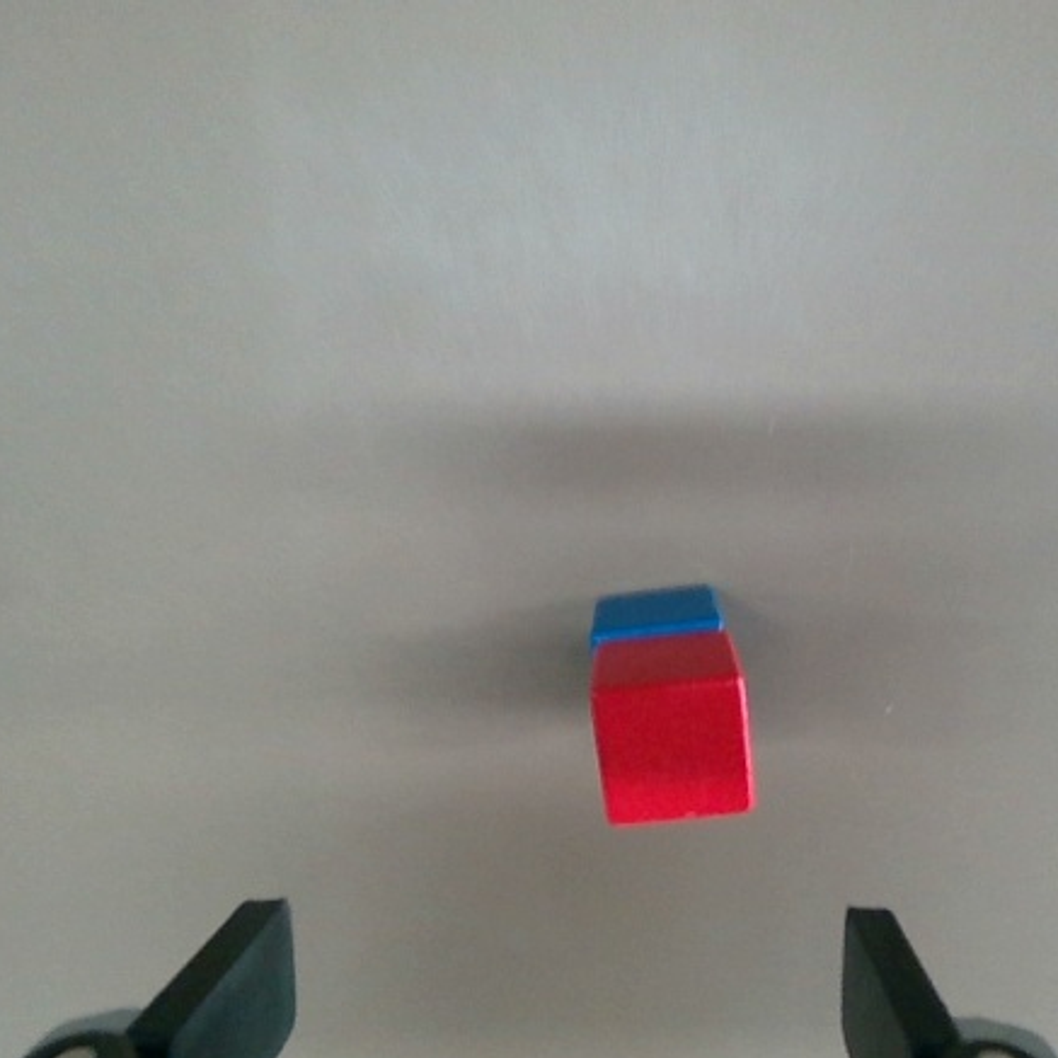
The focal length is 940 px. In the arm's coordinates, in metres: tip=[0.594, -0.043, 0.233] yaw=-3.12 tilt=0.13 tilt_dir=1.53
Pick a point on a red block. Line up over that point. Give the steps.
Red block: pixel (676, 727)
Where the gripper would land: (609, 606)
Gap right in the image ≈ 0.023 m
Gap up in the image ≈ -0.017 m
Image right, in the arm's axes = (cos(yaw), sin(yaw)) = (cos(-3.12), sin(-3.12)) = (-1.000, -0.022)
Image up, in the arm's axes = (-sin(yaw), cos(yaw)) = (0.022, -1.000)
Move = gap right × image right + gap up × image up = 0.023 × (-1.000, -0.022) + (-0.017) × (0.022, -1.000) = (-0.023, 0.016) m
Goal = tip + move = (0.594, -0.043) + (-0.023, 0.016) = (0.571, -0.027) m
Distance to move = √((-0.023)² + 0.016²) = 0.028 m
Already lined up (within 0.02 m)? 0.028 ≥ 0.02, so no
